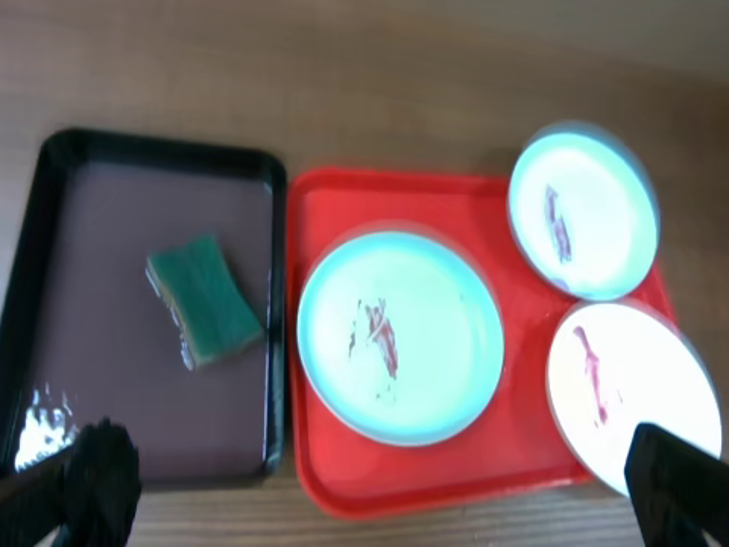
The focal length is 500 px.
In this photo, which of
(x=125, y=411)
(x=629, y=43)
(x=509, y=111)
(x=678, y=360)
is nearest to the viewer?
(x=125, y=411)

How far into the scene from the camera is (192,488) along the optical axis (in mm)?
349

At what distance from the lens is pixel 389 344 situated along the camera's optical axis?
0.425 m

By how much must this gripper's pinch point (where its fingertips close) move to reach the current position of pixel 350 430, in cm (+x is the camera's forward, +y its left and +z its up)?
(29.9, 1.4, -9.1)

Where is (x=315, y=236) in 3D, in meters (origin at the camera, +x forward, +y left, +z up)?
(0.444, 0.044, 0.033)

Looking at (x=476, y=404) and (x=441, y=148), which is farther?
(x=441, y=148)

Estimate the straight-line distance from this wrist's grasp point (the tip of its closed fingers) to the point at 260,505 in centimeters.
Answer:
30.7

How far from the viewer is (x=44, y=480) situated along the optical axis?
72 millimetres

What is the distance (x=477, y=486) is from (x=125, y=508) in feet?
1.197

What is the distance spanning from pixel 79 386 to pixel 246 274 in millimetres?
145

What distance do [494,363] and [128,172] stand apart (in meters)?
0.355

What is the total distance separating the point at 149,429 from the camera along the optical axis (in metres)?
0.358

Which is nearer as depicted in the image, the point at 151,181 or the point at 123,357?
the point at 123,357

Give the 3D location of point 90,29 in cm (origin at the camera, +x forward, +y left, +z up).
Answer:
(46.2, 25.4, 22.6)

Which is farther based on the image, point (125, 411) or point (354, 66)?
point (354, 66)

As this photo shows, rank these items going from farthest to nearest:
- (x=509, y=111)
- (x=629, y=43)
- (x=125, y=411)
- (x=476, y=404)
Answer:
(x=629, y=43)
(x=509, y=111)
(x=476, y=404)
(x=125, y=411)

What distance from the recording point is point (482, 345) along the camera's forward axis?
1.464ft

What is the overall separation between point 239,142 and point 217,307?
0.171 m

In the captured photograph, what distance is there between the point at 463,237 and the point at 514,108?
194 mm

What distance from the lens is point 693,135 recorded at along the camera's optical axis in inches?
25.15

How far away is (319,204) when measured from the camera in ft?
1.500

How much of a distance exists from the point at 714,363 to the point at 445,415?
1.070ft

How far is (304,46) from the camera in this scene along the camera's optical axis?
520 millimetres

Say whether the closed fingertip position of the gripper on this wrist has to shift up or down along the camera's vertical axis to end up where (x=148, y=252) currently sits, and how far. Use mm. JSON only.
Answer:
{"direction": "up", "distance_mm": 51}

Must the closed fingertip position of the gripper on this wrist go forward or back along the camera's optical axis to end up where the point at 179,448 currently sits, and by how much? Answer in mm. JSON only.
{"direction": "forward", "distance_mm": 263}

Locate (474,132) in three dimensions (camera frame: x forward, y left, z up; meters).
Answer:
(0.540, -0.122, 0.155)

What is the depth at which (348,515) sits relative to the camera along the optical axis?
36.3cm
